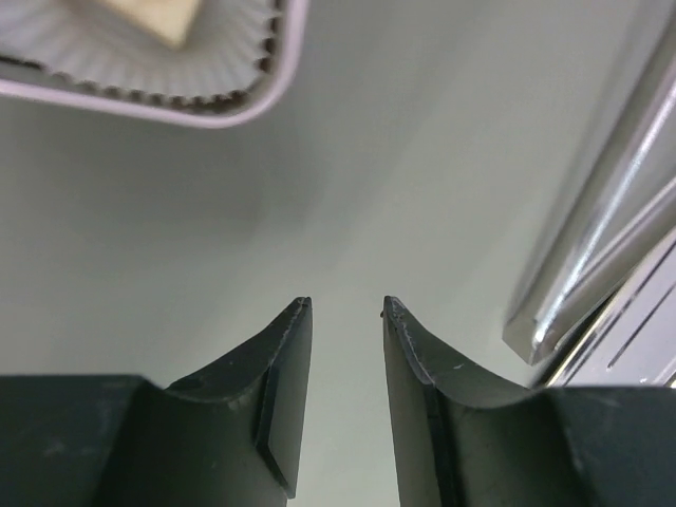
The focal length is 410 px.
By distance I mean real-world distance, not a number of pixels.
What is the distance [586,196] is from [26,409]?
270 millimetres

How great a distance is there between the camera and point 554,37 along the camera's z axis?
0.18m

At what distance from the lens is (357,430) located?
25.8cm

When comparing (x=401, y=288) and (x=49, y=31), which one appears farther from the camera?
(x=401, y=288)

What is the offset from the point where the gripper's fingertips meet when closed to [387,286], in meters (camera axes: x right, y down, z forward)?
(0.021, -0.002, 0.062)

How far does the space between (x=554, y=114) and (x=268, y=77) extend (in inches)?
5.61

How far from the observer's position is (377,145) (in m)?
0.17

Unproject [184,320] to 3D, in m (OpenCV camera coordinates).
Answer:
(-0.068, 0.028, 0.176)

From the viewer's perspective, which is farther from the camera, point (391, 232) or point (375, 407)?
point (375, 407)

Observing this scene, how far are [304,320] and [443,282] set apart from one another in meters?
0.12

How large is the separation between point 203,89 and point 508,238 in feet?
0.57

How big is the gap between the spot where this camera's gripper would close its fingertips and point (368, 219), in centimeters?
5.3

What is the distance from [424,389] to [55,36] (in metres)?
0.13

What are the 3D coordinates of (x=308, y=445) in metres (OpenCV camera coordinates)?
(-0.021, 0.115, 0.247)

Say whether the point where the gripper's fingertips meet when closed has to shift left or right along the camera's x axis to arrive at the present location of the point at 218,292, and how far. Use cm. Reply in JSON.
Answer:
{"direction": "left", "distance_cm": 5.4}

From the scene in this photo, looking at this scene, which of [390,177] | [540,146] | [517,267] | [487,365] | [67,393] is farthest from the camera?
[487,365]

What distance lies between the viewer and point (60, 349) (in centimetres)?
16.1

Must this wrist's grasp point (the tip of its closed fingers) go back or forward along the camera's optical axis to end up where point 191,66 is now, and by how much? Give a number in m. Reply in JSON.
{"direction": "back", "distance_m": 0.021}

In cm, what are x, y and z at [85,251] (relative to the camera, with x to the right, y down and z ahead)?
(-9.4, -0.1, 14.8)

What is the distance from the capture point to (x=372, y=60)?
0.510 ft

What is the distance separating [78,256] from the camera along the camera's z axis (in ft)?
0.48

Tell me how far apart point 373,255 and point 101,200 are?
11.5 cm

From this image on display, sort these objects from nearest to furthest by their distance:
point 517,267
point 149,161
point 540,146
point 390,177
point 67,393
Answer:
1. point 67,393
2. point 149,161
3. point 390,177
4. point 540,146
5. point 517,267

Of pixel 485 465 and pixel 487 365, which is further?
pixel 487 365

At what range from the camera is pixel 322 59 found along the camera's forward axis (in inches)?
5.84

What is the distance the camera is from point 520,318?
0.27m

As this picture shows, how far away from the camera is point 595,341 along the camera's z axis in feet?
1.05
